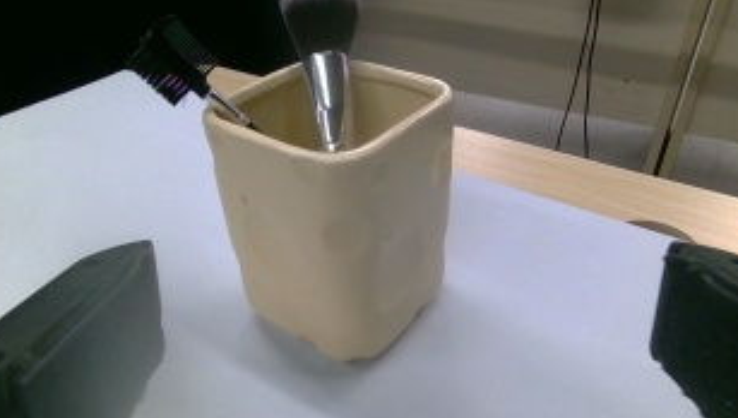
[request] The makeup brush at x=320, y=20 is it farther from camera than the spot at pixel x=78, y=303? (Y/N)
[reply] Y
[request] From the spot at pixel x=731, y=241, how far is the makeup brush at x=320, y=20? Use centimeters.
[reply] 28.3
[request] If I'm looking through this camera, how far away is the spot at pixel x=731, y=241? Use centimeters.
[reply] 32.4
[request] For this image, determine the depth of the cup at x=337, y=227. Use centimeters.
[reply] 18.3
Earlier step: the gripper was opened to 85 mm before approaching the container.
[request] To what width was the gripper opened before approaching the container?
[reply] The gripper was opened to 85 mm.
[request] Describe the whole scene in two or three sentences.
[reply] A beige, rounded-square container stands on a white surface, holding a fluffy dark brush and a smaller black tool with bristles. Two dark gripper fingers reach in from the lower left and lower right. Behind them are a light wooden edge, a pale wall and some thin dark cables.
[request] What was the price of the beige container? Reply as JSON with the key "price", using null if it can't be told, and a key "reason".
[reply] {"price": null, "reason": "The photo does not show what the container cost."}
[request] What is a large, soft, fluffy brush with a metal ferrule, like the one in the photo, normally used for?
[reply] It is normally used for applying powder or similar makeup to the face.
